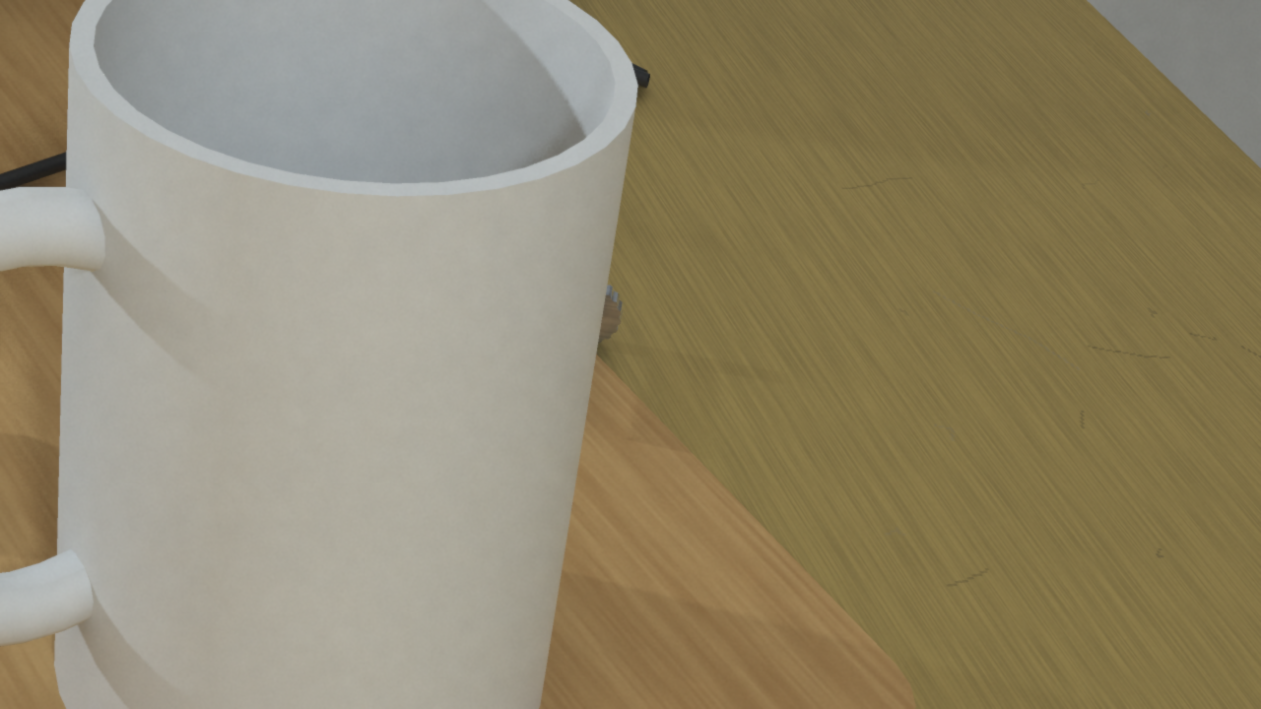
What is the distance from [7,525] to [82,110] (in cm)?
10.7

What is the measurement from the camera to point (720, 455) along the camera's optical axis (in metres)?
0.444

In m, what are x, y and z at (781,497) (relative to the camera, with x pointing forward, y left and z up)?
(0.436, -0.026, -0.025)

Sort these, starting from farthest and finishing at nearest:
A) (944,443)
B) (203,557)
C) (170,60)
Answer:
1. (944,443)
2. (170,60)
3. (203,557)

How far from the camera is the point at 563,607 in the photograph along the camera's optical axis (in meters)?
0.402

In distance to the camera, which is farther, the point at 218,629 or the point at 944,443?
the point at 944,443

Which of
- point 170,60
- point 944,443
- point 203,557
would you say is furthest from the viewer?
point 944,443

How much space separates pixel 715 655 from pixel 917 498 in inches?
2.44

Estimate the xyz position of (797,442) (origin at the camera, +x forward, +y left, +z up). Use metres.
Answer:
(0.451, -0.030, -0.016)

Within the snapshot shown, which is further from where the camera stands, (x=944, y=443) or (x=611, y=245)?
(x=944, y=443)

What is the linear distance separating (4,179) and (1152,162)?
0.250 meters

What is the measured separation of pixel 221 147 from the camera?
0.366m

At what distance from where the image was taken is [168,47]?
350 millimetres

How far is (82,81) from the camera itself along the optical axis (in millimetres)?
312

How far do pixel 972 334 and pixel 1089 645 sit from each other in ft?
0.308

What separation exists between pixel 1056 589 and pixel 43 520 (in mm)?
167

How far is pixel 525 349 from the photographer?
0.322 m

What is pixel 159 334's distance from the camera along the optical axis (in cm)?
31.5

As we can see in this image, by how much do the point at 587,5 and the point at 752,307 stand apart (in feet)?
0.433

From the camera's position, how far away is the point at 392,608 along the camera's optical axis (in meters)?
0.334

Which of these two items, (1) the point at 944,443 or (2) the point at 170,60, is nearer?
(2) the point at 170,60

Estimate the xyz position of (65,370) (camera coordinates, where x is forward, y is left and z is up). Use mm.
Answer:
(340, 76, -2)

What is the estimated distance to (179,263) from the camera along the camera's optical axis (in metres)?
0.308
